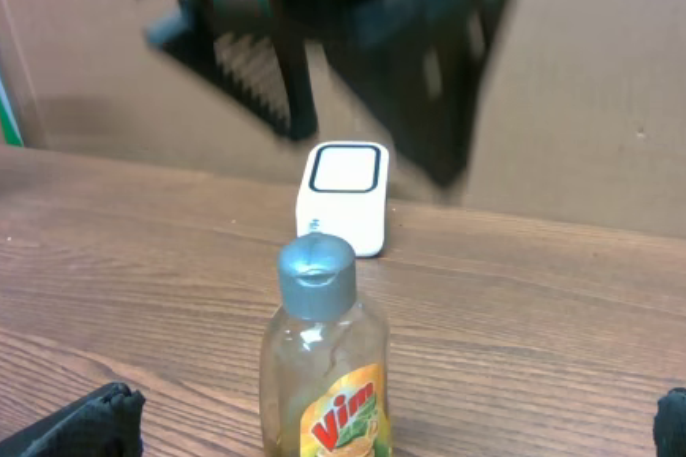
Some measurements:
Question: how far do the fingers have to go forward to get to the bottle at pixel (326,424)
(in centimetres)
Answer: 9.3 cm

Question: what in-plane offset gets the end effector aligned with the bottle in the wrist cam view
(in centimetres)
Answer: 3.7 cm left, 9.9 cm down

